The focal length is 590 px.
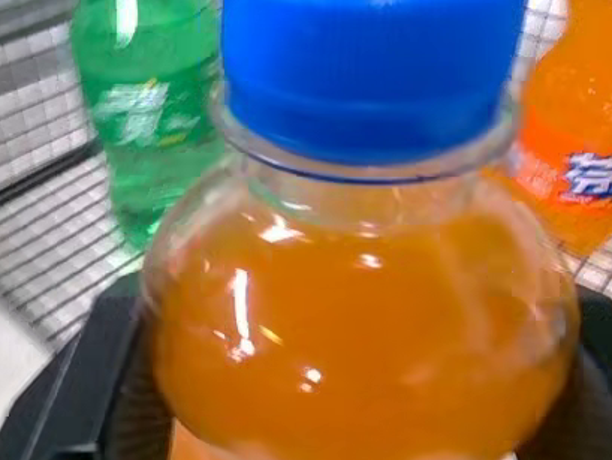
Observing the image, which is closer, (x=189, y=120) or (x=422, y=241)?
(x=422, y=241)

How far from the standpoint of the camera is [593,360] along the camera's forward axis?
7.1cm

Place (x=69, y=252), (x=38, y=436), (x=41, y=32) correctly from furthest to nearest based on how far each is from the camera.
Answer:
(x=41, y=32) → (x=69, y=252) → (x=38, y=436)

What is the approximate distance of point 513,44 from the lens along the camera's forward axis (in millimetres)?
61

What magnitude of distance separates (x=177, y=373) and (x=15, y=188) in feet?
0.955

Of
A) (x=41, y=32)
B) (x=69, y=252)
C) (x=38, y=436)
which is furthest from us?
(x=41, y=32)

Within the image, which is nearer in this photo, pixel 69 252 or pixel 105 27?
pixel 105 27

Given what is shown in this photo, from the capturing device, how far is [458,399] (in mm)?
65

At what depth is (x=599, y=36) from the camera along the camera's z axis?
0.750 ft

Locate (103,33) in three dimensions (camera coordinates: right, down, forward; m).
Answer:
(-0.072, -0.070, 0.205)

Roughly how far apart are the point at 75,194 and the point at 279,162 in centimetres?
28.9

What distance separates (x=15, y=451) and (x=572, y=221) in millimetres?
267

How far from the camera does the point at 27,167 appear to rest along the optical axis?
331mm

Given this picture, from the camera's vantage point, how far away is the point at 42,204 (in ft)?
1.022

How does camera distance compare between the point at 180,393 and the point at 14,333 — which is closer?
the point at 180,393

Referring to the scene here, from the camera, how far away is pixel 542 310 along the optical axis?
0.072 m

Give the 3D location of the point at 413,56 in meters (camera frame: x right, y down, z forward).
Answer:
(0.009, -0.015, 0.054)

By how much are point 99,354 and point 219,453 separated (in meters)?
0.019

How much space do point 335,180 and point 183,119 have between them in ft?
0.605

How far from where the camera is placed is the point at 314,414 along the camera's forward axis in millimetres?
64

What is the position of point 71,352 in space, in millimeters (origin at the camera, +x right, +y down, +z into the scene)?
(-28, 14, 67)

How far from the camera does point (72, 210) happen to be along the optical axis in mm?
309

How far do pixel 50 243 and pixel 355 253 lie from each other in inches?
10.32
